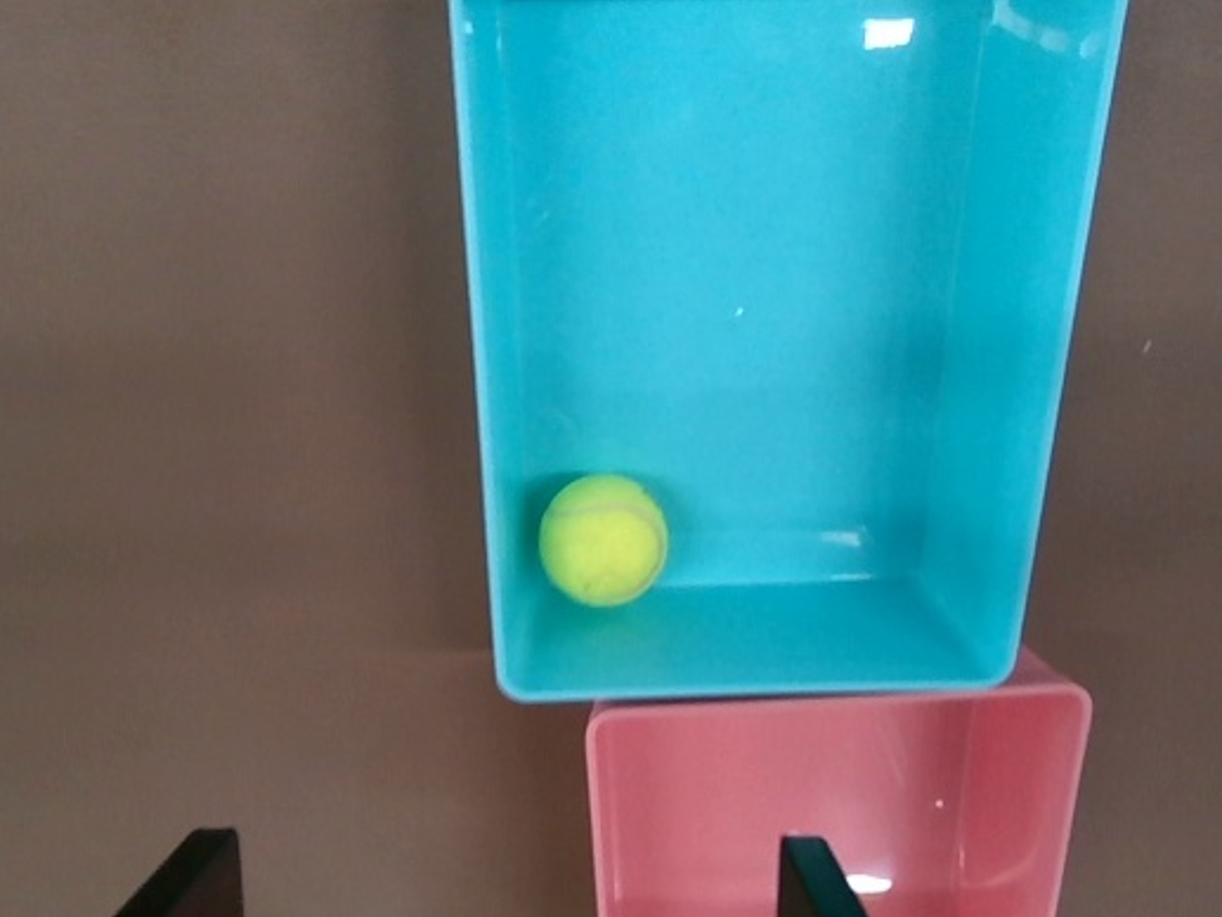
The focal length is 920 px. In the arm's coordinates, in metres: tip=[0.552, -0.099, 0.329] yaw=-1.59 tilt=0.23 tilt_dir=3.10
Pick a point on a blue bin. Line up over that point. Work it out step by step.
Blue bin: at (483, 308)
Spot straight below the gripper: (552, 418)
Offset right in the picture ~ -0.023 m
Offset up in the picture ~ 0.071 m
Picture right, in the arm's axes = (cos(yaw), sin(yaw)) = (cos(-1.59), sin(-1.59)) = (-0.019, -1.000)
Picture up, in the arm's axes = (-sin(yaw), cos(yaw)) = (1.000, -0.019)
Move = offset right * picture right + offset up * picture up = -0.023 * (-0.019, -1.000) + 0.071 * (1.000, -0.019) = (0.071, 0.022) m
New position = tip + move = (0.552, -0.099) + (0.071, 0.022) = (0.623, -0.077) m
Distance to move = sqrt(0.071**2 + 0.022**2) = 0.074 m
Already lined up (within 0.02 m)? 0.074 >= 0.02, so no
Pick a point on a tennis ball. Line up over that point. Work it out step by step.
Tennis ball: at (601, 537)
Spot straight below the gripper: (552, 418)
Offset right in the picture ~ 0.024 m
Offset up in the picture ~ -0.045 m
Picture right, in the arm's axes = (cos(yaw), sin(yaw)) = (cos(-1.59), sin(-1.59)) = (-0.019, -1.000)
Picture up, in the arm's axes = (-sin(yaw), cos(yaw)) = (1.000, -0.019)
Move = offset right * picture right + offset up * picture up = 0.024 * (-0.019, -1.000) + (-0.045) * (1.000, -0.019) = (-0.045, -0.023) m
New position = tip + move = (0.552, -0.099) + (-0.045, -0.023) = (0.507, -0.122) m
Distance to move = sqrt((-0.045)**2 + (-0.023)**2) = 0.051 m
Already lined up (within 0.02 m)? 0.051 >= 0.02, so no
